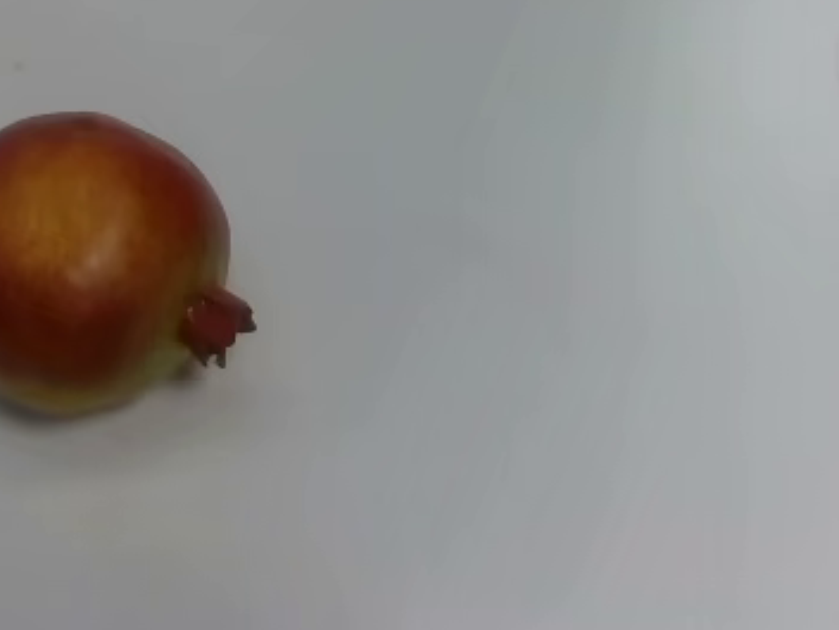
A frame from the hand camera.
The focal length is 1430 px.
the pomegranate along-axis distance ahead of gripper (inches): 8.1
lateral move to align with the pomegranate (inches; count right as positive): -4.3
